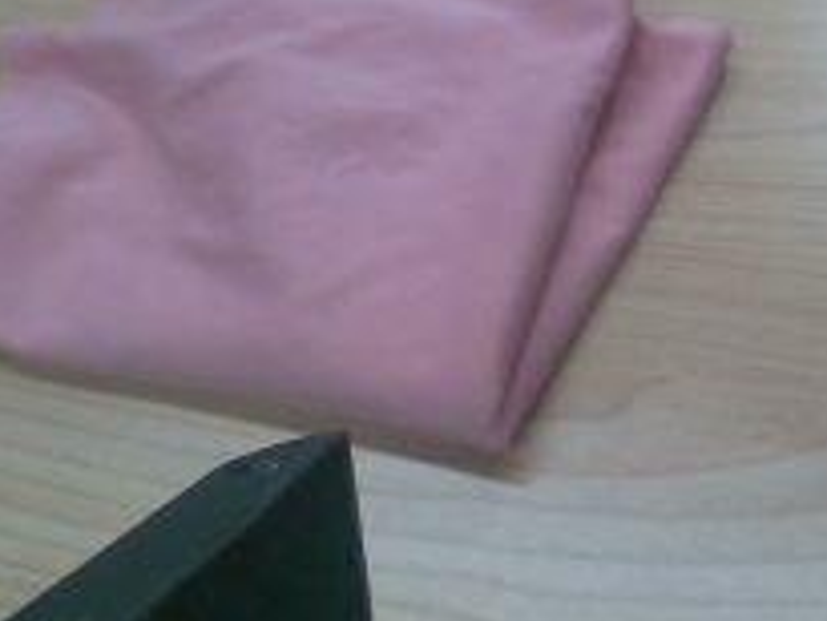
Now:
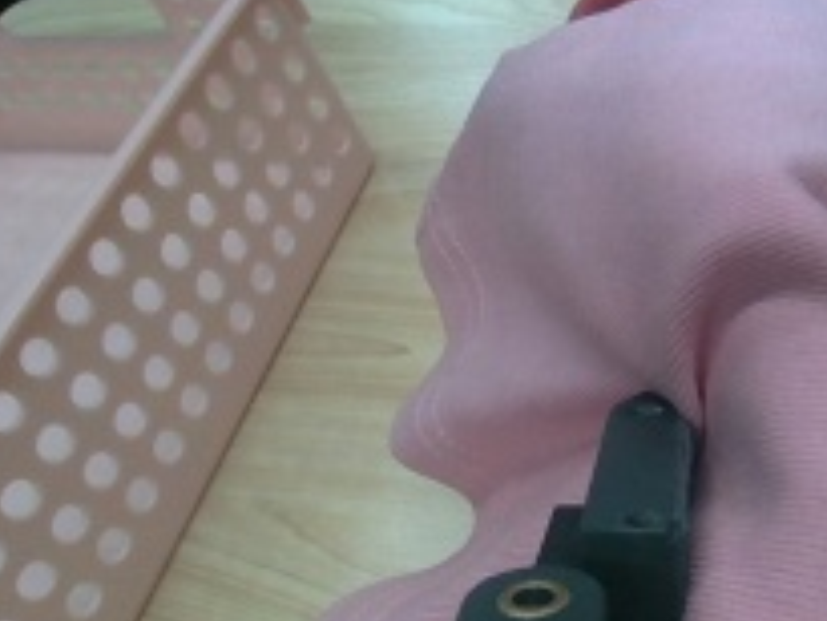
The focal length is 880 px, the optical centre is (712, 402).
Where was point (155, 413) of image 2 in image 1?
out of view
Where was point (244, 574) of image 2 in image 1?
out of view
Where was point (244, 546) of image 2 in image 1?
out of view
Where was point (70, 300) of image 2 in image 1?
out of view
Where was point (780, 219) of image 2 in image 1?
out of view
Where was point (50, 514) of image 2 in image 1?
out of view
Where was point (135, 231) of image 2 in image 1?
out of view
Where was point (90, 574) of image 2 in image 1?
out of view
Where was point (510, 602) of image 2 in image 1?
on the gripper
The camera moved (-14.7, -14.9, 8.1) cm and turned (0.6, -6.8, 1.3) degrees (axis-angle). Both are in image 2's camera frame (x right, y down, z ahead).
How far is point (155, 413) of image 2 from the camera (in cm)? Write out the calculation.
In image 1: out of view, so can't triangulate
Estimated depth ≈ 24.0 cm
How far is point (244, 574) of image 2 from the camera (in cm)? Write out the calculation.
In image 1: out of view, so can't triangulate
Estimated depth ≈ 24.7 cm
